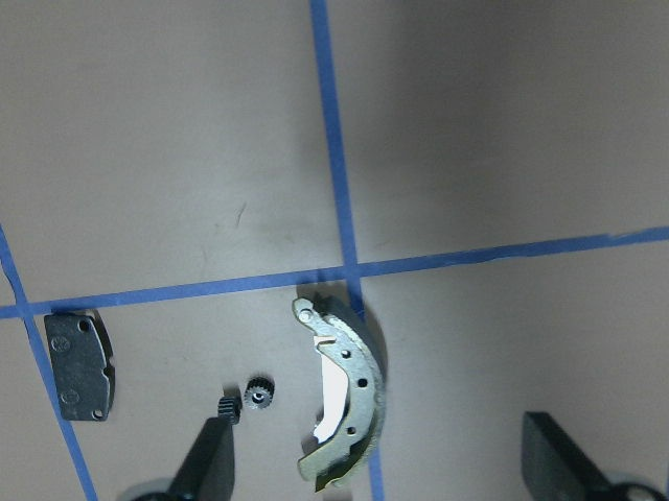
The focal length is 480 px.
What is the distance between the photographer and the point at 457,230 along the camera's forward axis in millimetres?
331

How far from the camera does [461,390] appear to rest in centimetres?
37.1

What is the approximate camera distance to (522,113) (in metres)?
0.306

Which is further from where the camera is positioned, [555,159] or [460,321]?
[460,321]

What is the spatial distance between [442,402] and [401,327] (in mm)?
73

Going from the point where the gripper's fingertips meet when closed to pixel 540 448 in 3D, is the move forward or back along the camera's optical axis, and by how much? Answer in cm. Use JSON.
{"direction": "back", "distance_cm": 2.8}

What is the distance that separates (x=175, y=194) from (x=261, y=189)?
5.9cm

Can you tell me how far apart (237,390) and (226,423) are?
24.6 cm

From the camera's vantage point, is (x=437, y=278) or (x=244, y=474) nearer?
(x=437, y=278)

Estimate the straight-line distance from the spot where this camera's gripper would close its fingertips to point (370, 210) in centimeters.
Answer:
18.9

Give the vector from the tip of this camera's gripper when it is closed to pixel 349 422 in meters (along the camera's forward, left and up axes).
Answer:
(0.201, 0.003, -0.069)

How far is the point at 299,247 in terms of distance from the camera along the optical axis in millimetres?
338

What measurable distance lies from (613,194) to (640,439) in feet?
0.674

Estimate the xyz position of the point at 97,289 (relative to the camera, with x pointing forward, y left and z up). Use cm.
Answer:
(35.1, 17.3, -2.7)

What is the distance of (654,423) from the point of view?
1.239 feet

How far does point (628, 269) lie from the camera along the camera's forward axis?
0.338m

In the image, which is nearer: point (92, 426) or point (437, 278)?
point (437, 278)

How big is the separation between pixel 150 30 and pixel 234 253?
14.9 centimetres

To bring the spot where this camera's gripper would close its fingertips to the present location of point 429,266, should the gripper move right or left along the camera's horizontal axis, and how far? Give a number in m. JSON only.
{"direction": "right", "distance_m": 0.052}

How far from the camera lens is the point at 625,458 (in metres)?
0.389

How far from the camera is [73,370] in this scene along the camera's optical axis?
361 millimetres

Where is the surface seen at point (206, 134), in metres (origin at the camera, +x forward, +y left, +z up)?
(0.314, 0.085, 0.077)

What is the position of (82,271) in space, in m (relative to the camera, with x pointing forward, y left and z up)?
(0.347, 0.183, -0.014)

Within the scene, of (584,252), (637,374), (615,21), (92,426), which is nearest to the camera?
(615,21)

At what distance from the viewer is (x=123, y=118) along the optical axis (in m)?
0.312

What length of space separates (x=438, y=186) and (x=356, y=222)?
0.059m

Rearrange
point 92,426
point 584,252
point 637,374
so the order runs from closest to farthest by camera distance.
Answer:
point 584,252, point 637,374, point 92,426
